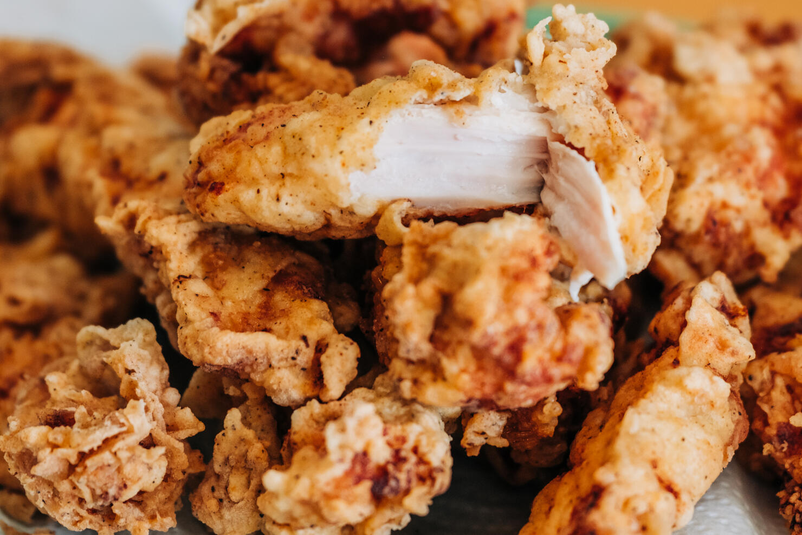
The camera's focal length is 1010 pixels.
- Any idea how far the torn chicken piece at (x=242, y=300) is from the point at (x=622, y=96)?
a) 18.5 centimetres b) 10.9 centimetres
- b) 10.9 centimetres
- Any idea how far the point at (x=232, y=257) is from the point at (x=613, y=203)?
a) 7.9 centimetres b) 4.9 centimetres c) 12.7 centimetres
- a) 7.9 centimetres
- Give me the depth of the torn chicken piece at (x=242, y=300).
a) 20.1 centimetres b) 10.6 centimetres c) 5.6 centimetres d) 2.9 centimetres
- a) 20.1 centimetres
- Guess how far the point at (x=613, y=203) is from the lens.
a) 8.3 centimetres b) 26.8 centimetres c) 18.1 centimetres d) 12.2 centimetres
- c) 18.1 centimetres
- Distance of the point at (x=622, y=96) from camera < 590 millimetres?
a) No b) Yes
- b) Yes
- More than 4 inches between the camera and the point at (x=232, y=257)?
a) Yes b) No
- a) Yes
